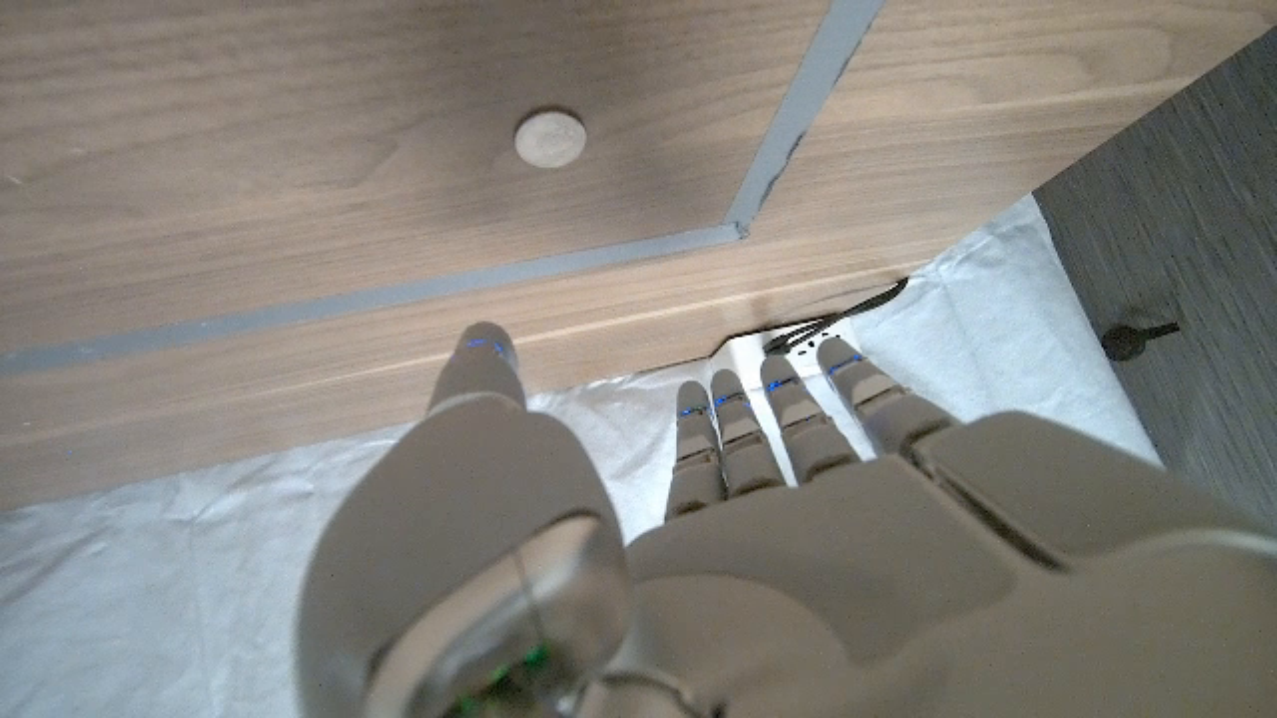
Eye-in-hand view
What gripper opening do I need for the coin (meters)? Digits only.
Answer:
0.023
